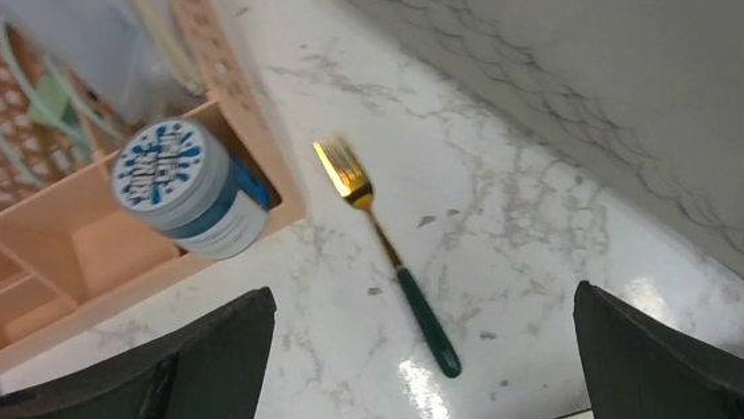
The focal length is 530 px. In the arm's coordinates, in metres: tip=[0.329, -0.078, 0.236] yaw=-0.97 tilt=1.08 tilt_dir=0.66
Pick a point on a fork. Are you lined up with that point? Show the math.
Fork: pixel (347, 174)
Going straight down, the gripper lands at: (464, 321)
Error right in the image ≈ -0.083 m
Error up in the image ≈ 0.105 m
Image right, in the arm's axes = (cos(yaw), sin(yaw)) = (cos(-0.97), sin(-0.97)) = (0.565, -0.825)
Image up, in the arm's axes = (-sin(yaw), cos(yaw)) = (0.825, 0.565)
Move = error right · image right + error up · image up = -0.083 · (0.565, -0.825) + 0.105 · (0.825, 0.565) = (0.040, 0.128) m
New position = tip + move = (0.329, -0.078) + (0.040, 0.128) = (0.369, 0.050) m
Length of the move = √(0.040² + 0.128²) = 0.134 m
Lined up (within 0.02 m)? 0.134 ≥ 0.02, so no
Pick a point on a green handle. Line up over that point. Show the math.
Green handle: pixel (444, 355)
Going straight down, the gripper lands at: (464, 321)
Error right in the image ≈ -0.013 m
Error up in the image ≈ -0.024 m
Image right, in the arm's axes = (cos(yaw), sin(yaw)) = (cos(-0.97), sin(-0.97)) = (0.565, -0.825)
Image up, in the arm's axes = (-sin(yaw), cos(yaw)) = (0.825, 0.565)
Move = error right · image right + error up · image up = -0.013 · (0.565, -0.825) + (-0.024) · (0.825, 0.565) = (-0.027, -0.003) m
New position = tip + move = (0.329, -0.078) + (-0.027, -0.003) = (0.302, -0.081) m
Length of the move = √((-0.027)² + (-0.003)²) = 0.027 m
Lined up before the move (within 0.02 m)? 0.027 ≥ 0.02, so no
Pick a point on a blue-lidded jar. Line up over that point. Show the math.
Blue-lidded jar: pixel (177, 178)
Going straight down, the gripper lands at: (464, 321)
Error right in the image ≈ -0.148 m
Error up in the image ≈ 0.074 m
Image right, in the arm's axes = (cos(yaw), sin(yaw)) = (cos(-0.97), sin(-0.97)) = (0.565, -0.825)
Image up, in the arm's axes = (-sin(yaw), cos(yaw)) = (0.825, 0.565)
Move = error right · image right + error up · image up = -0.148 · (0.565, -0.825) + 0.074 · (0.825, 0.565) = (-0.023, 0.164) m
New position = tip + move = (0.329, -0.078) + (-0.023, 0.164) = (0.306, 0.086) m
Length of the move = √((-0.023)² + 0.164²) = 0.166 m
Lined up before the move (within 0.02 m)? 0.166 ≥ 0.02, so no
